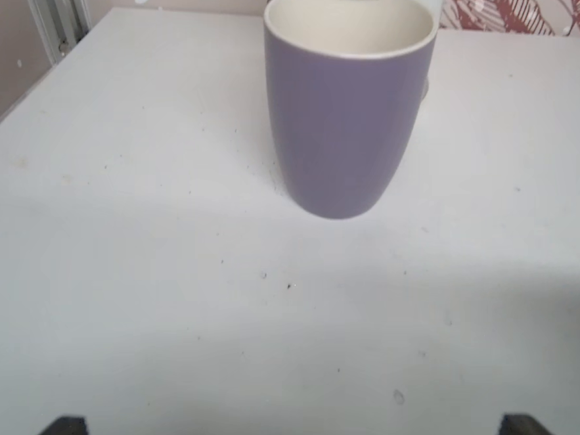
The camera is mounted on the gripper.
> So how far away from us is the point at (x=123, y=72) in this picture?
Around 36.7cm.
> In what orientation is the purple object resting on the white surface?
Upright
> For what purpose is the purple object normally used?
It is normally used for holding beverages to drink.
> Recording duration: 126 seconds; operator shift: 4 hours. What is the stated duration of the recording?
126 seconds
> Estimate the distance between the camera and the point at (x=487, y=79).
Around 36.6cm.
> i need the depth for the point at (x=80, y=185)
Around 27.6cm.
> Find the depth of the purple cup at (x=344, y=117).
Around 19.7cm.
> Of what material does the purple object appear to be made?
Glazed ceramic
